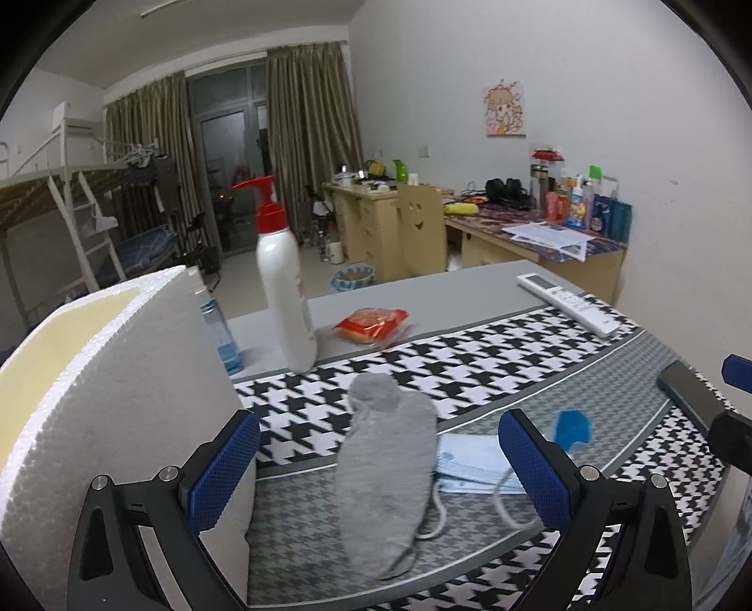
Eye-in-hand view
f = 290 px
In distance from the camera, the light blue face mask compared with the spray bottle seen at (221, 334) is closer.
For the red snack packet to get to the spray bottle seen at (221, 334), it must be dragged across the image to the left.
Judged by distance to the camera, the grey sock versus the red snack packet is closer.
